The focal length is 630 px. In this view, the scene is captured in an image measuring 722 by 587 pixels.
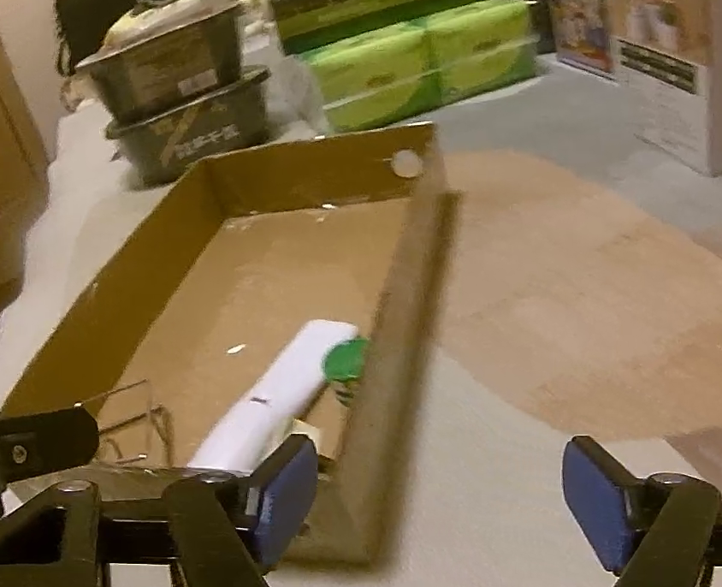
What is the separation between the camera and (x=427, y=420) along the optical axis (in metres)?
0.32

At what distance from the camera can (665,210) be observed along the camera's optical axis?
0.42 meters

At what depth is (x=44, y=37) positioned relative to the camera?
1539 mm

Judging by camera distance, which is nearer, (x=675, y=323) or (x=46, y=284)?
(x=675, y=323)

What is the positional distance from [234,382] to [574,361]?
202mm

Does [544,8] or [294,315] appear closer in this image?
[294,315]

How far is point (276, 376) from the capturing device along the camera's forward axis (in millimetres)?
362

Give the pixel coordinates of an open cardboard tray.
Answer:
(417,294)

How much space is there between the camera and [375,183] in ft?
1.70

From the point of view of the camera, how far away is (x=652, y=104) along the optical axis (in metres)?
0.48

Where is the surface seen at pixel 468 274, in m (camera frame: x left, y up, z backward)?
(-0.071, 0.013, -0.418)

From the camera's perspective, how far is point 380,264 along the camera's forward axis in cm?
44.8

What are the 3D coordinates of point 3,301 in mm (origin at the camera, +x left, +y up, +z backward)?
(1112, -24, -1760)

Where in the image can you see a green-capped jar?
(350, 364)

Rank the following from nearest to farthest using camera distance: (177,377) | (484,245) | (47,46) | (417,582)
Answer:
(417,582) → (177,377) → (484,245) → (47,46)

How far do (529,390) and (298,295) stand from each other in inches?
7.35

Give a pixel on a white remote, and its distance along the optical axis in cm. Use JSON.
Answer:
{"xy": [280, 388], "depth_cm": 35.2}

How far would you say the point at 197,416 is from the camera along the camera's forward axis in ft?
1.22

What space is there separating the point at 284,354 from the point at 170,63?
0.43 m

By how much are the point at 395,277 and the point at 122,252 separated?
215mm
